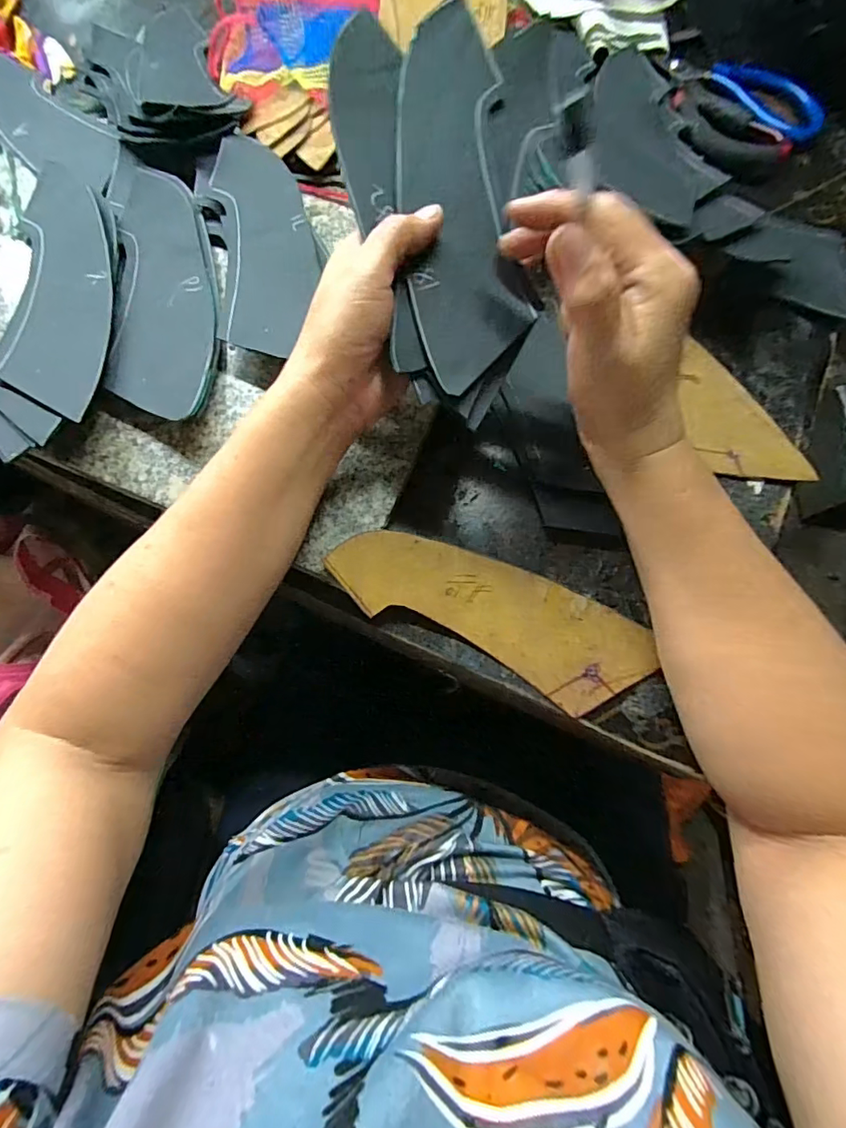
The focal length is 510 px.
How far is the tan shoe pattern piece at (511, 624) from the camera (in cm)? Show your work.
Endpoints: (346, 540), (636, 685)
Physical size ≈ 18.8 cm
Size in pixels = √((636 - 346)² + (685 - 540)²) = 324 px
Depth = focal length · physical size / size in pixels = 510 · 18.8 / 324 = 29.6 cm
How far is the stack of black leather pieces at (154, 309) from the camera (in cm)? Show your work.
Endpoints: (175, 177), (157, 416)
Physical size ≈ 15.8 cm
Size in pixels = √((175 - 157)² + (416 - 177)²) = 240 px
Depth = focal length · physical size / size in pixels = 510 · 15.8 / 240 = 33.6 cm
